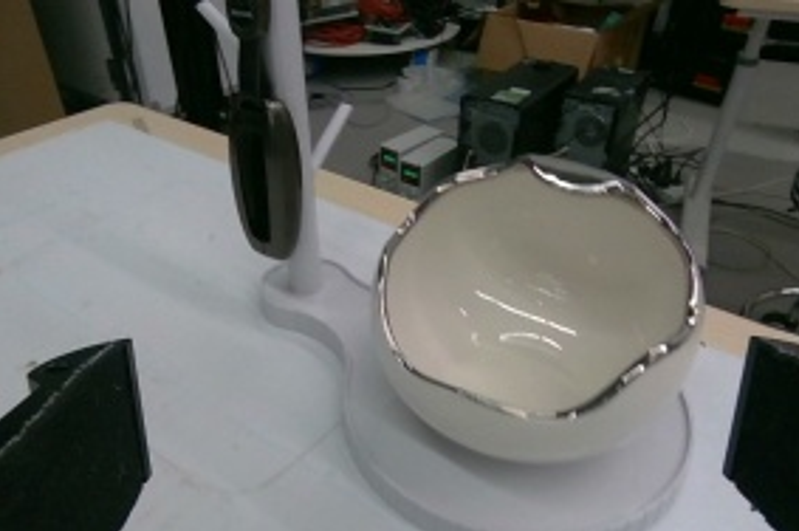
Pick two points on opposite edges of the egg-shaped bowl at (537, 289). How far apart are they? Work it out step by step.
Real size ≈ 12.8 cm
Opposite edges: (537, 159), (537, 461)
Apparent size = 461 - 159 = 302 px
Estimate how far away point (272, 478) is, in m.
0.28
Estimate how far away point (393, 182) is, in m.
1.82
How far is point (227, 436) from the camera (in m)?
0.30
